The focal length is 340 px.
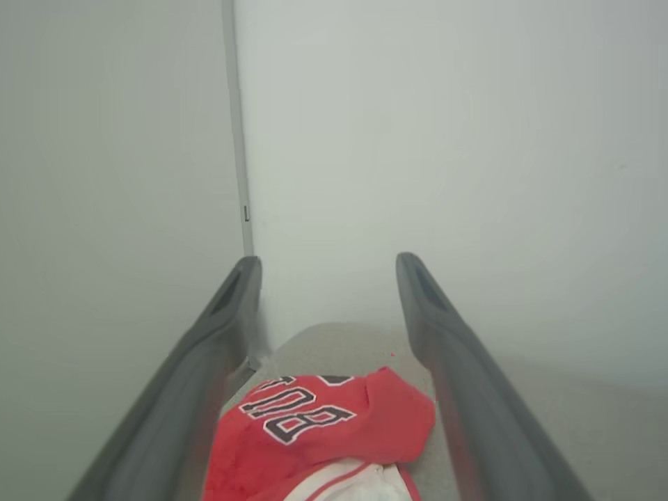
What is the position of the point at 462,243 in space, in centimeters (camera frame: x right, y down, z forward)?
(23.0, -1.2, 60.3)

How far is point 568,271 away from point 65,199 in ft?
2.56

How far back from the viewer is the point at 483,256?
1.947 ft

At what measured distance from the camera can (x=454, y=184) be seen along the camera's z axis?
57.5 cm

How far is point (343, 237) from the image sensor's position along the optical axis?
706 millimetres

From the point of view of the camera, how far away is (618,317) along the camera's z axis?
53.0 centimetres

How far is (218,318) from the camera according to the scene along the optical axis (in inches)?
3.19

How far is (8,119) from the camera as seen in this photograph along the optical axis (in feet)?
1.37

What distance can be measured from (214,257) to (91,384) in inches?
11.96

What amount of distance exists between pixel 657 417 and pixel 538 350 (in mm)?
262

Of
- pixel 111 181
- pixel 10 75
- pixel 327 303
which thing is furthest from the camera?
pixel 327 303

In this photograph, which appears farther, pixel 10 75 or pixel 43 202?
pixel 43 202

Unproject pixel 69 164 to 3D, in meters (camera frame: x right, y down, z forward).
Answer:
(-0.381, -0.124, 0.486)

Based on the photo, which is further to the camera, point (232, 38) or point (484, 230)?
point (232, 38)

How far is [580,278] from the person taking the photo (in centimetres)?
53.6

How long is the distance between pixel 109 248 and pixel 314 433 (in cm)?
47.1

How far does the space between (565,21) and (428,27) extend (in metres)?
0.19

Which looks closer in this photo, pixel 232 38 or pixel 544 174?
pixel 544 174

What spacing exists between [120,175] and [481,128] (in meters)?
0.58

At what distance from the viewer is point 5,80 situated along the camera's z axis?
406mm

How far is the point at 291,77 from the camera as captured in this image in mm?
640

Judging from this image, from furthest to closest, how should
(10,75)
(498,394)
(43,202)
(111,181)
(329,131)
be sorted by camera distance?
(329,131) > (111,181) > (43,202) > (10,75) > (498,394)

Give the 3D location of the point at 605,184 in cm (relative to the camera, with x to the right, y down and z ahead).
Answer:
(40.3, -9.8, 48.1)
